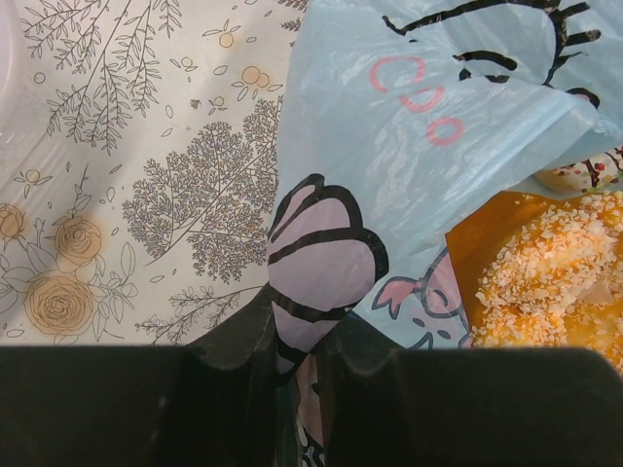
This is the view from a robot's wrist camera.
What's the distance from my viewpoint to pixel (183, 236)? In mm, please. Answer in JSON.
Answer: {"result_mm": 231}
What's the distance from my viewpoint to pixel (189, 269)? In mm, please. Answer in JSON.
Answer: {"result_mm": 233}
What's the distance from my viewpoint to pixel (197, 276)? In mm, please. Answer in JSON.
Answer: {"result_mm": 234}
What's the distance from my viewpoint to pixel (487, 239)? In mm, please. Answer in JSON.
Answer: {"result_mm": 198}
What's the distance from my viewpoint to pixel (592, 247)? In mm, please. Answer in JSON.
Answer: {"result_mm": 168}
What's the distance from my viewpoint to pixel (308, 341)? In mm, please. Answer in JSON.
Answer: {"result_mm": 95}
